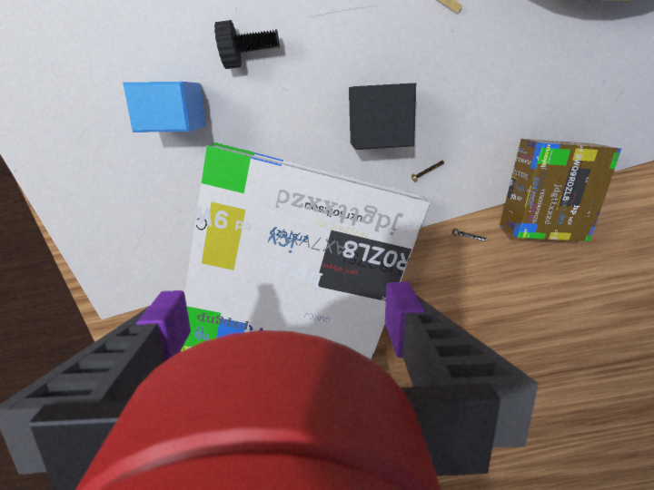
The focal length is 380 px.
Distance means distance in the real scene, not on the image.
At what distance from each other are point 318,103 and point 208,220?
0.102 m

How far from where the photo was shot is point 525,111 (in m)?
0.249

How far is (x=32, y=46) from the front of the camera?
22.3cm

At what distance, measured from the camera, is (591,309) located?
12.25 inches

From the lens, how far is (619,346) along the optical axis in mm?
326

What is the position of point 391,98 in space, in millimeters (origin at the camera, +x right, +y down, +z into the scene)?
(36, -81, 210)

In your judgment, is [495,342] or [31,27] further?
[495,342]

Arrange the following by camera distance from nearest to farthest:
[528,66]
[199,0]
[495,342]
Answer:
[199,0] < [528,66] < [495,342]

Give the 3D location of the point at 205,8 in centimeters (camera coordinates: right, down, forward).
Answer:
(-7.0, -13.6, 22.0)

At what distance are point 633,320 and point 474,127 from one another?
22.0 centimetres

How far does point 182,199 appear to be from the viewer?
260mm

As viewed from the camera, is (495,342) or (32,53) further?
(495,342)

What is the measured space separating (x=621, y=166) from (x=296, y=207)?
0.227m

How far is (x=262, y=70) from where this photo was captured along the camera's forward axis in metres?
0.233

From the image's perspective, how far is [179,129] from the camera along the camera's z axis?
0.682ft

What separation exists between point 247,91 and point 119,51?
7.7cm

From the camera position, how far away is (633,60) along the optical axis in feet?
0.789
